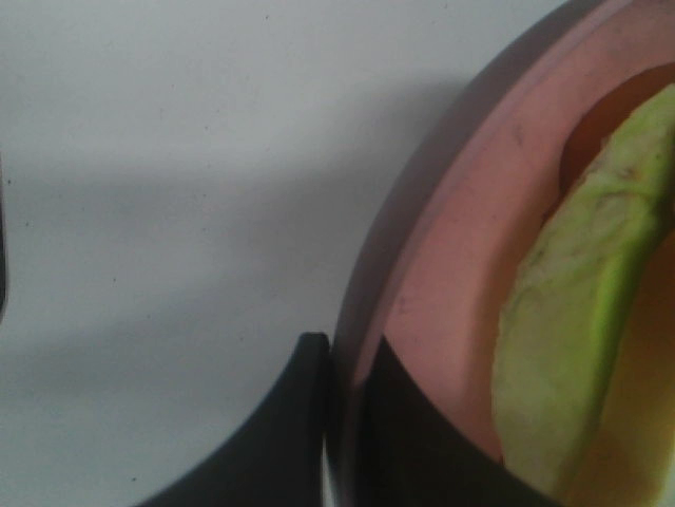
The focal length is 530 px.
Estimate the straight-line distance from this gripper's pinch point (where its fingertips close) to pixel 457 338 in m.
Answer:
0.029

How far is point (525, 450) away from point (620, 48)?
0.092 metres

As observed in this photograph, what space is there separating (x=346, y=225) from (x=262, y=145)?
5.9cm

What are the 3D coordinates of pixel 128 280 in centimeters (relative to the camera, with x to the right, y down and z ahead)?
(-8.8, 2.0, 22.2)

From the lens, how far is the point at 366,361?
9.8cm

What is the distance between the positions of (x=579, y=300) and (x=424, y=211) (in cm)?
5.5

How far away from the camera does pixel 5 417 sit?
21.7 centimetres

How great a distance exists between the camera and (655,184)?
0.374 ft

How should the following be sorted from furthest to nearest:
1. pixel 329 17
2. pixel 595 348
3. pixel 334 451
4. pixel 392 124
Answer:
pixel 392 124 > pixel 329 17 > pixel 595 348 > pixel 334 451

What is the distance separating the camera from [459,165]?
0.083 m

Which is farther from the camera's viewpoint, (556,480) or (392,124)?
(392,124)

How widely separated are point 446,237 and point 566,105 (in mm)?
37

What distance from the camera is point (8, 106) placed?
188 millimetres

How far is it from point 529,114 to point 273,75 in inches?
5.42

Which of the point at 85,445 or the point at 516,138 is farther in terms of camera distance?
the point at 85,445

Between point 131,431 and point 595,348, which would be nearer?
point 595,348

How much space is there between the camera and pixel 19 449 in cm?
22.3

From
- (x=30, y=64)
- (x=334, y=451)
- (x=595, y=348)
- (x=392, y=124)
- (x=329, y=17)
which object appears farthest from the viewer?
(x=392, y=124)

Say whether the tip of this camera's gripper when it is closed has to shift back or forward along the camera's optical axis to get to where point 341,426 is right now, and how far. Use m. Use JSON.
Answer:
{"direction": "back", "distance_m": 0.026}

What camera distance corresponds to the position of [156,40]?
20.0cm

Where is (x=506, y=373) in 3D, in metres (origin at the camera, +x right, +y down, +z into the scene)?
(0.041, 0.034, 0.127)

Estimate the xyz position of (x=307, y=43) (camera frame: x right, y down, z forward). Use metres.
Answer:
(-0.013, -0.080, 0.224)

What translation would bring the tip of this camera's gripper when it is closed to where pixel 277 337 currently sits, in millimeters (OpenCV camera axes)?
(-30, 20, 140)

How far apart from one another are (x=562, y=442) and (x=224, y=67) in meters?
0.175

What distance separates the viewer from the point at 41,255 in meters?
0.206

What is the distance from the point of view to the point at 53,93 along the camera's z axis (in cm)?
19.2

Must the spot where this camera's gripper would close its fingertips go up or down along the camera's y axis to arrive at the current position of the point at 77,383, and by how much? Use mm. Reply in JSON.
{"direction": "down", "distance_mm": 32}
